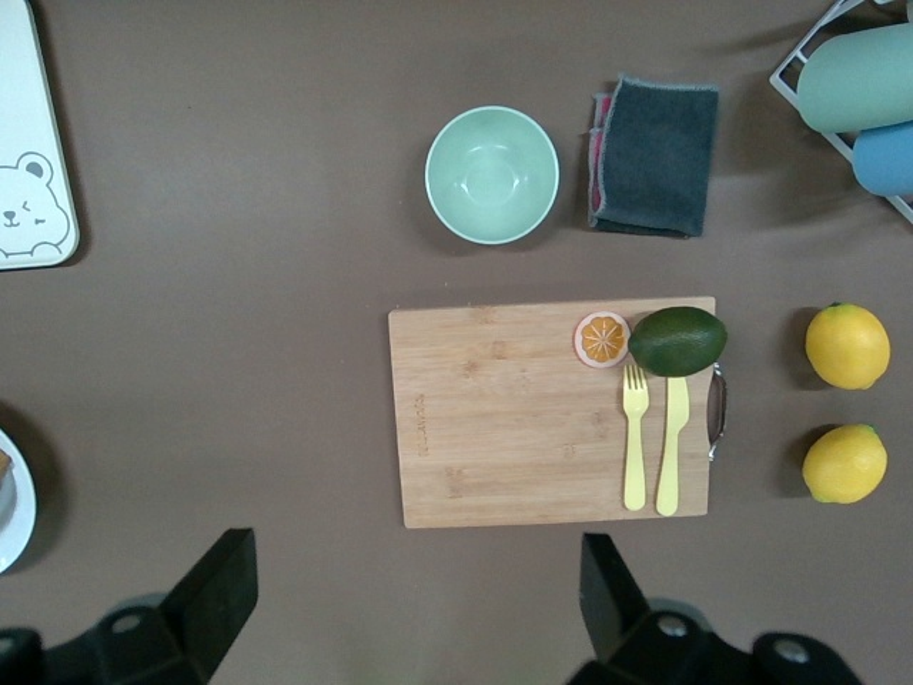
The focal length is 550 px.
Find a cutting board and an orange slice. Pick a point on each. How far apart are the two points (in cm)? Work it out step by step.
Cutting board: at (511, 431), depth ≈ 57.7 cm
Orange slice: at (601, 336), depth ≈ 55.2 cm
Offset in the image plane ≈ 13.2 cm
Depth offset = 57.7 − 55.2 = 2.5 cm
Straight-line distance = √(offset in the image plane² + depth offset²) = √(13.2² + 2.5²) = 13.4 cm
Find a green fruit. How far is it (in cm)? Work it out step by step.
Location: (676, 341)
Edge pixels: (629, 341), (725, 341)
Size in the image = 725 − 629 = 96 px
Real size ≈ 8.3 cm
Distance = focal length × real size ÷ size in the image = 550 × 8.3 ÷ 96 = 47.6 cm
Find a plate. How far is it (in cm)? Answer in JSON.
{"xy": [17, 488], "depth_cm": 58.5}
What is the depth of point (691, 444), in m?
0.576
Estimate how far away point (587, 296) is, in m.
0.563
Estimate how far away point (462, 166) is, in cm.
52.5
